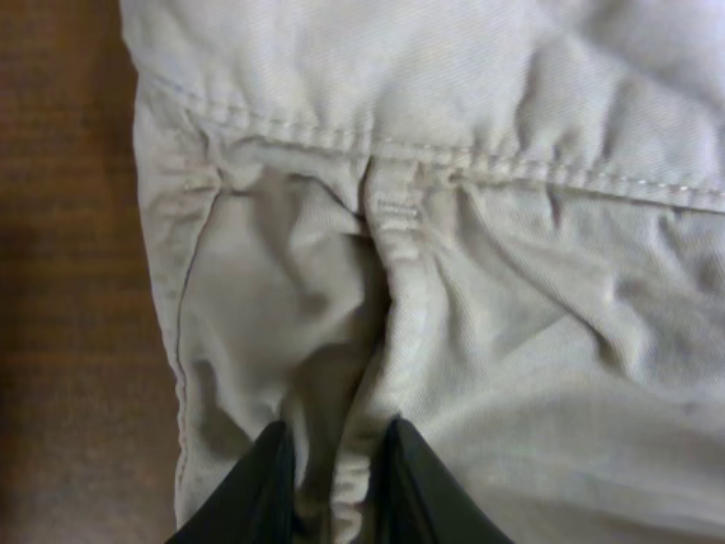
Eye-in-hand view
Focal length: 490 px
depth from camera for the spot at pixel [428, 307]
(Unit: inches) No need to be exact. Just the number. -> 4
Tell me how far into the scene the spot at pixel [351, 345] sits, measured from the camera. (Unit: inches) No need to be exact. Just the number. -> 4
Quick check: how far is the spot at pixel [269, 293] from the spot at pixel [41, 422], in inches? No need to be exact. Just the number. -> 2
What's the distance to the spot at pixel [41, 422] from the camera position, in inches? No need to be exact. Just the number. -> 4
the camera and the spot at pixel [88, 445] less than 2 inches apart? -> No.
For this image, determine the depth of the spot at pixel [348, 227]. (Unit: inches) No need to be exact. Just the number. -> 4
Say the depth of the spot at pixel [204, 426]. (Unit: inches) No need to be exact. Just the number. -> 4
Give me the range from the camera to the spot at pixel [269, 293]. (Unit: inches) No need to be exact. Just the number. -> 4
